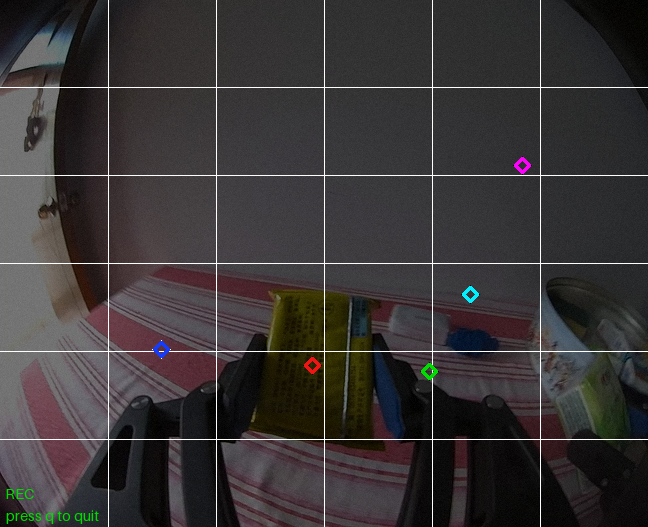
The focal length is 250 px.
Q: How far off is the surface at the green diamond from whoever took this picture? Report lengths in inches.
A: 8.9
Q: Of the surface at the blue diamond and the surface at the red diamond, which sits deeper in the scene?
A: surface at the blue diamond
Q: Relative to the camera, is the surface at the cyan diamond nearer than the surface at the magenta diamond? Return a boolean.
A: false
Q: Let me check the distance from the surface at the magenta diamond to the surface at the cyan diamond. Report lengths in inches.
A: 8.8
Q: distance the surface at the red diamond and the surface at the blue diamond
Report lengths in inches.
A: 9.9
